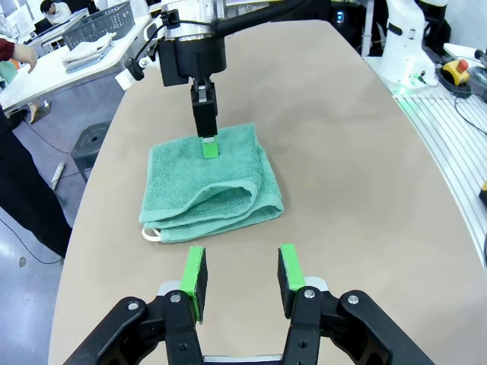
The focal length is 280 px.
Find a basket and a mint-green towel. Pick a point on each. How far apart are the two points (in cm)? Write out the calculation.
Basket: at (116, 19), depth: about 88.9 cm
Mint-green towel: at (198, 197), depth: about 34.9 cm
Difference in the image plane: about 82.8 cm
Depth difference = 88.9 - 34.9 = 54.0 cm
Distance = sqrt(difference in the image plane^2 + depth difference^2) = sqrt(82.8^2 + 54.0^2) = 98.9 cm
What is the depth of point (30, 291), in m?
1.25
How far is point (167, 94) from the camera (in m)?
0.58
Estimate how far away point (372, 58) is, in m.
0.81
